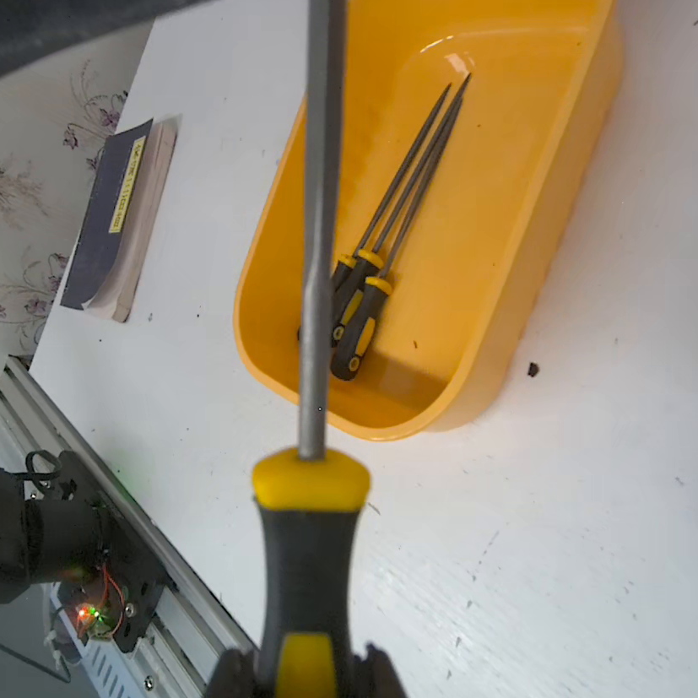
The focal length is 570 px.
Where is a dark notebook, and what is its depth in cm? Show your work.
Pixel: (121, 154)
Endpoints: (80, 309), (129, 130)
Apparent size = sqrt((129 - 80)^2 + (309 - 130)^2) = 186 px
Physical size ≈ 17.6 cm
Distance from the camera = focal length * physical size / apparent size = 570 * 17.6 / 186 = 53.9 cm
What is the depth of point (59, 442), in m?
0.576
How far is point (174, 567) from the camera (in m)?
0.427
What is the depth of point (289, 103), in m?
0.445
